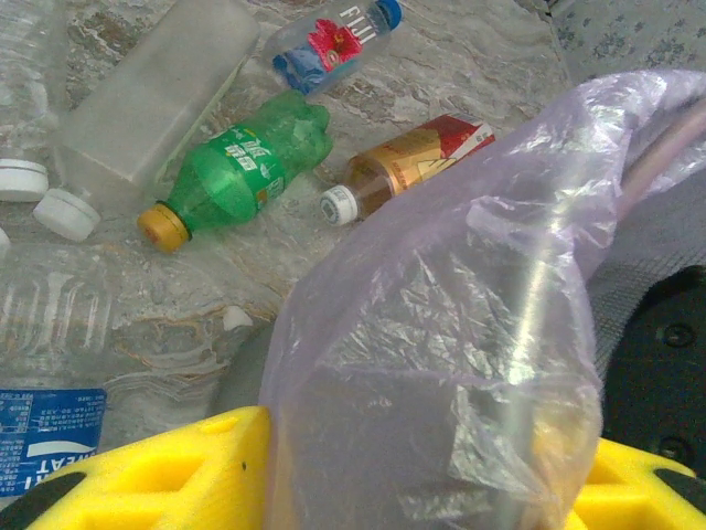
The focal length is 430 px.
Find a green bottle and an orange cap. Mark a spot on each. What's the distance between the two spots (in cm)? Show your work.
Green bottle: pixel (234, 173), depth ≈ 28.3 cm
Orange cap: pixel (162, 226), depth ≈ 26.9 cm
Difference across the image ≈ 5.4 cm
Depth difference = 28.3 − 26.9 = 1.4 cm
Straight-line distance = √(difference across the image² + depth difference²) = √(5.4² + 1.4²) = 5.6 cm
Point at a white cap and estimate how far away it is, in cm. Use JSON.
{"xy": [62, 212], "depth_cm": 24.6}
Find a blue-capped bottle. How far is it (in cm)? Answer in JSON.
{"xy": [320, 49], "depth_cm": 35.0}
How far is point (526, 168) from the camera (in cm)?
7.1
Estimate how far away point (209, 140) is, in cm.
29.0
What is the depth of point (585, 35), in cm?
72.2
